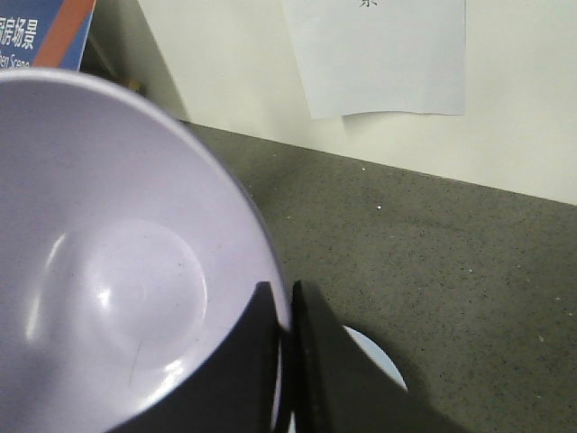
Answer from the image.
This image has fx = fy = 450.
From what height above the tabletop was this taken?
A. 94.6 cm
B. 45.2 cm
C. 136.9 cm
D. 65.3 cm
B. 45.2 cm
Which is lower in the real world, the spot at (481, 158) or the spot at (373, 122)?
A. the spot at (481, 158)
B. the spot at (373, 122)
A. the spot at (481, 158)
